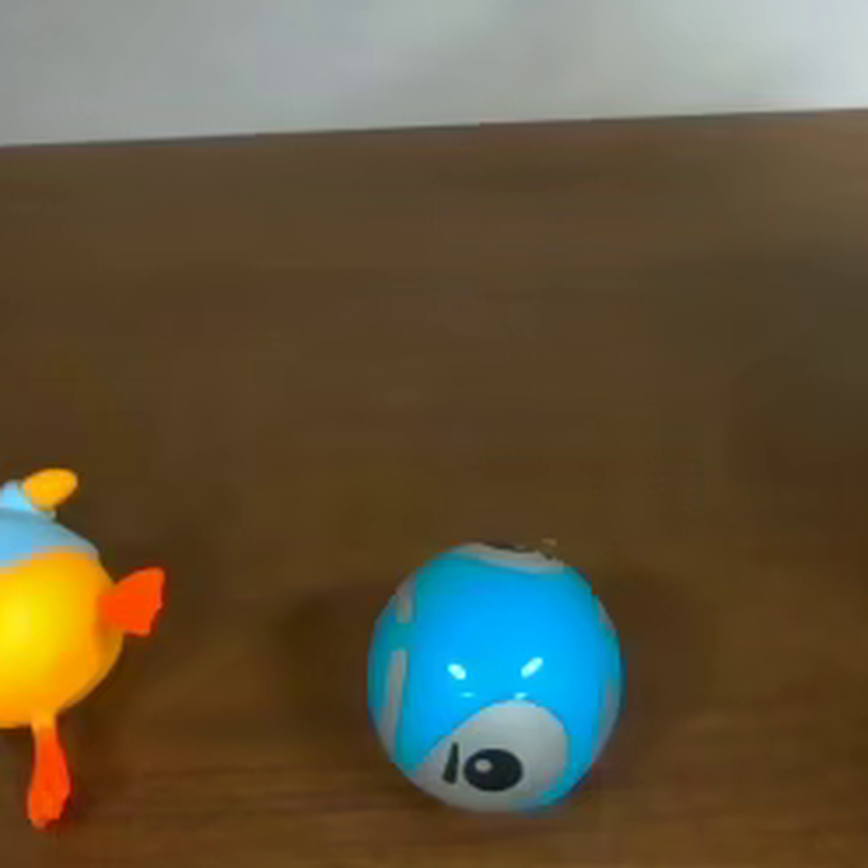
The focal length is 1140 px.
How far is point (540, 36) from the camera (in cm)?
59.9
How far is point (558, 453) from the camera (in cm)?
38.2
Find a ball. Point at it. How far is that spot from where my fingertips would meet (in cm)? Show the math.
Where the fingertips would meet: at (472, 678), depth ≈ 9.5 cm
Ball: at (491, 638), depth ≈ 24.4 cm
Ahead = object depth - fingertip depth = 24.4 - 9.5 = 14.9 cm
Right of the fingertips ≈ 0.3 cm
Down from the fingertips ≈ 4.4 cm
Straight-line distance = √(ahead² + right² + down²) = √(14.9² + 0.3² + 4.4²) = 15.5 cm
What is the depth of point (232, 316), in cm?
46.7
